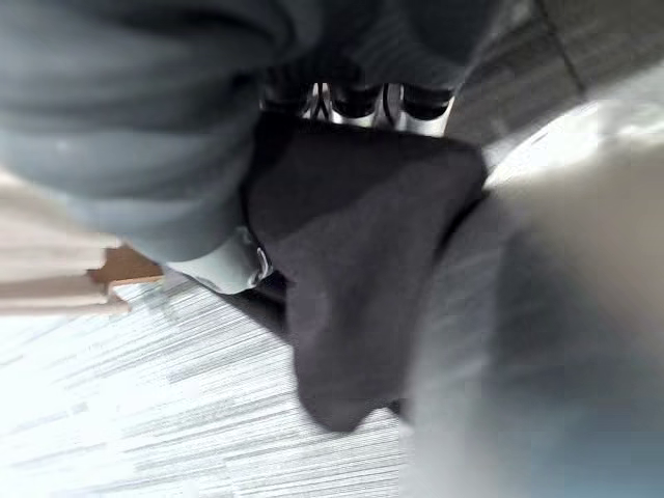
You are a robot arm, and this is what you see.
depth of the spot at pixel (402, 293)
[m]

approx. 0.071m

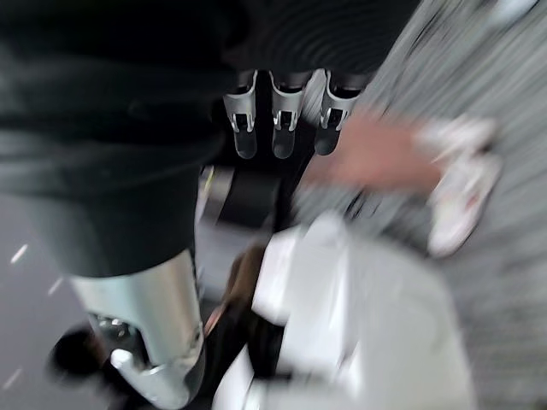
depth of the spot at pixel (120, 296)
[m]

approx. 0.079m

